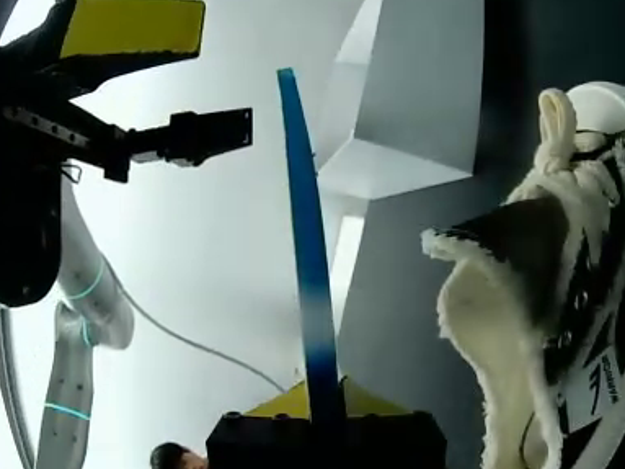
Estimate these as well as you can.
- Camera-wise, the point at (527, 231) or the point at (544, 170), which is closer? Format: JSON
- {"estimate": "point at (527, 231)"}
- Work out how far the point at (278, 205) is from the camera's viewpoint. In inches, please. Format: JSON
- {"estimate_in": 61.4}
- Which is the far one, the point at (286, 401) or the point at (46, 314)? Format: JSON
- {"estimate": "point at (46, 314)"}
- What is the distance between the camera and the point at (178, 249)? In inches, please. Format: JSON
- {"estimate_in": 58.7}
- What depth would a depth sensor at the camera report for the point at (495, 321)? In inches, please. Format: JSON
- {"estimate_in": 6.6}
- Distance of the point at (544, 170) relative to the point at (286, 401)? In inches, please. Format: JSON
- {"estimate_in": 5.9}
- How much is the distance from the point at (178, 249) to the point at (495, 321)? In inches, please. Format: JSON
- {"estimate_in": 59.1}
